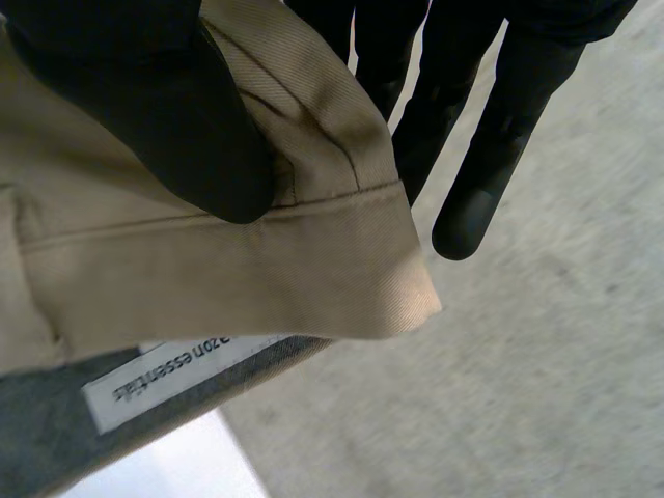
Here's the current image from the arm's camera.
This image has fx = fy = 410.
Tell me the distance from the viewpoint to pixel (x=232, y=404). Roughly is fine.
0.69 m
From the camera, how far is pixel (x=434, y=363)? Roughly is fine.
0.61 m
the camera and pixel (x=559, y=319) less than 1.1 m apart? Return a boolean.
true
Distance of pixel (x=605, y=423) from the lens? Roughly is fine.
0.53 m
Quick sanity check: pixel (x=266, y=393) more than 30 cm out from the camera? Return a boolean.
true
